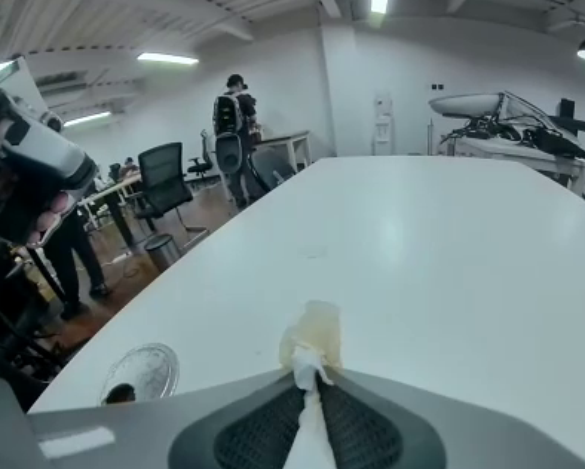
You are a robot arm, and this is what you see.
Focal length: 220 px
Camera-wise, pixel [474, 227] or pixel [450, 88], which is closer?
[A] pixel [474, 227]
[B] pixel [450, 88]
A
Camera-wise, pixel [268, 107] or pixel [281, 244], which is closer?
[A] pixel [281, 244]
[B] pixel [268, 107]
A
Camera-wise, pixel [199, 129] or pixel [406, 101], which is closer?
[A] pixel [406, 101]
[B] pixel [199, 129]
A
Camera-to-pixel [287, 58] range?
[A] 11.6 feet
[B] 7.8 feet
A
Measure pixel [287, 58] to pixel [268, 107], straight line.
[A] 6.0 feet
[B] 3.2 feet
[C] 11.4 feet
B
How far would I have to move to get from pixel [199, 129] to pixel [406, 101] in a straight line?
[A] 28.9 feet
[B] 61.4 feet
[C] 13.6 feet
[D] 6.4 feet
C
